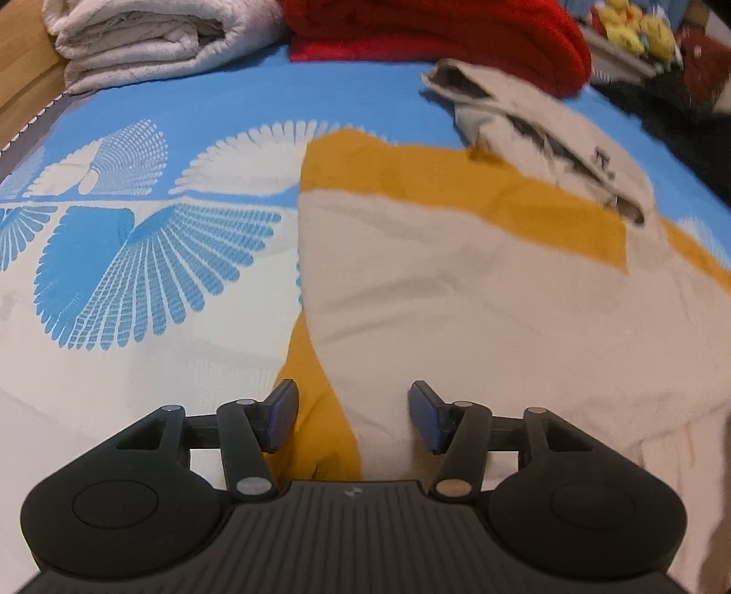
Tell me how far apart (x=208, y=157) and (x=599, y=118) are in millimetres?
688

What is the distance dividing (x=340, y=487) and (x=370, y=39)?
61.5cm

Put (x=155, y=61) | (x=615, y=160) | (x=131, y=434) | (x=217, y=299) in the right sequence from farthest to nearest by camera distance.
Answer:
(x=155, y=61) → (x=615, y=160) → (x=217, y=299) → (x=131, y=434)

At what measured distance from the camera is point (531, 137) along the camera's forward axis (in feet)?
0.973

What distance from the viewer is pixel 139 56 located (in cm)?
40.6

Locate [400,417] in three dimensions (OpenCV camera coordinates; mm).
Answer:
(23, 58, 171)

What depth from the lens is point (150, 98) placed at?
405mm

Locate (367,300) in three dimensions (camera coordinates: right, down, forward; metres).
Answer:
(0.006, -0.003, 0.207)

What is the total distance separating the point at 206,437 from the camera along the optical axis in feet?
0.288

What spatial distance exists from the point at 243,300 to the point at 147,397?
0.318 ft

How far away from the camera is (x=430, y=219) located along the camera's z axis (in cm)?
23.0

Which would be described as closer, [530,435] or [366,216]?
[530,435]

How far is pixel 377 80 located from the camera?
16.98 inches

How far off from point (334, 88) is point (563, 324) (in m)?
0.417

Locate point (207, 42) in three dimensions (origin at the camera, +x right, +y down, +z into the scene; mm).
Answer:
(-255, -450, 407)

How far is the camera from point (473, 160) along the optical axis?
11.59 inches

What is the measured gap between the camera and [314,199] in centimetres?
24.4

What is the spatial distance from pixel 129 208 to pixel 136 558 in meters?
0.337

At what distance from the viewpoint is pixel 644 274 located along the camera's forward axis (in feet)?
0.766

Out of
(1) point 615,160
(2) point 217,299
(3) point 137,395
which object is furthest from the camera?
(1) point 615,160

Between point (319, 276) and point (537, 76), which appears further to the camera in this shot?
point (537, 76)

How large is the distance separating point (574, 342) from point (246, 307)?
0.229 meters

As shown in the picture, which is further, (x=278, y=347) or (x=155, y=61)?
(x=155, y=61)
